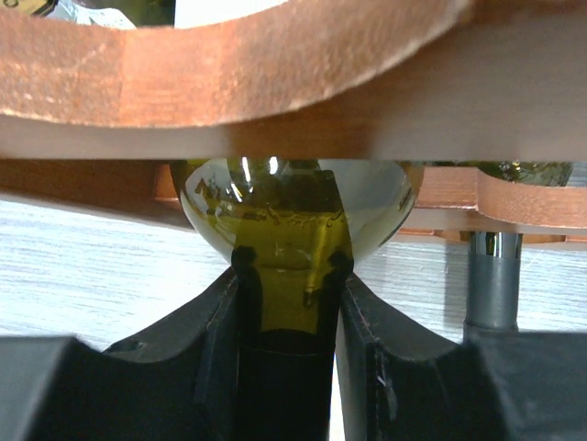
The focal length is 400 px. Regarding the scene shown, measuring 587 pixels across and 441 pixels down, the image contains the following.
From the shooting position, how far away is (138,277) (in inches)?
12.52

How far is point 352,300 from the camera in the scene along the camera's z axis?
0.104 m

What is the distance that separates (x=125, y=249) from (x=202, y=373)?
0.274 metres

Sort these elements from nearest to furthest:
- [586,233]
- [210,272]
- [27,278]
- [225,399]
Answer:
[225,399] < [586,233] < [210,272] < [27,278]

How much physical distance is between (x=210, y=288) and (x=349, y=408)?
51 millimetres

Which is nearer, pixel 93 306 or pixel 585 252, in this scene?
pixel 585 252

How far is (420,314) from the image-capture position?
10.61 inches

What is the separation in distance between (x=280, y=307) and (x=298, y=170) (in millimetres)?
40

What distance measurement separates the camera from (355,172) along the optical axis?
95 mm

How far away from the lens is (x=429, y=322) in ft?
0.878

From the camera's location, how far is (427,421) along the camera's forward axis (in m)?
0.052

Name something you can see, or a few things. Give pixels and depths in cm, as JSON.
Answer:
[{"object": "scalloped rail", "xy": [280, 55], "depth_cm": 4.8}, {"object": "green wine bottle", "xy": [298, 211], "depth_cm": 9.7}]

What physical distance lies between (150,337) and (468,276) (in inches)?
7.99

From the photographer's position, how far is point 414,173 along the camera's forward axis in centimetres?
10.7

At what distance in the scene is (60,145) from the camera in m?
0.067

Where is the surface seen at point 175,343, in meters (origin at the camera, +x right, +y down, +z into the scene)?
(-0.023, 0.024, 0.076)

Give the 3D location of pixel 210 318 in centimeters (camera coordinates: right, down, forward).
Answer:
(-1.9, 2.3, 9.3)

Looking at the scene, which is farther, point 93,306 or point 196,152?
point 93,306
